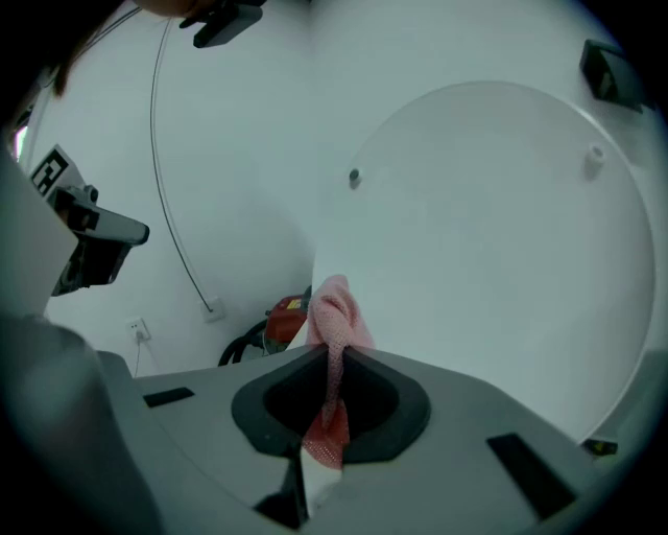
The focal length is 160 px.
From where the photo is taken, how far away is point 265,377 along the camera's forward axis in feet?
0.194

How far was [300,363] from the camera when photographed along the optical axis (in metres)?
0.076

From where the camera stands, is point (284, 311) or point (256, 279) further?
point (256, 279)

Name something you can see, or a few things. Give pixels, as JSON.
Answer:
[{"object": "raised lid", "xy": [491, 240]}]

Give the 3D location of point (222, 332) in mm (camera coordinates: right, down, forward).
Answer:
(-494, 289, 584)

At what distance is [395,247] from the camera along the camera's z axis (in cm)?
17.3

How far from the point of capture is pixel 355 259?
0.689ft

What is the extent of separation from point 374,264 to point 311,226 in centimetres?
68.3

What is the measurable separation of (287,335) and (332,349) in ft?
1.333

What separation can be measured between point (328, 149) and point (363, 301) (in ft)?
2.552

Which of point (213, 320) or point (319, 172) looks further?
point (319, 172)

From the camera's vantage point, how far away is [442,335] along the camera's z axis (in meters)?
0.135

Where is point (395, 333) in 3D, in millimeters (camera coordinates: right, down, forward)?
(72, 79, 174)

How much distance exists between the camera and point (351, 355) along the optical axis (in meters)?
0.087

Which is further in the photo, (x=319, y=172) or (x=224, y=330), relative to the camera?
(x=319, y=172)

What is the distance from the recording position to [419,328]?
0.154 meters

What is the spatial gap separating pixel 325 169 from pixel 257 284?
645 millimetres

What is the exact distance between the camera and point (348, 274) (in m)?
0.218
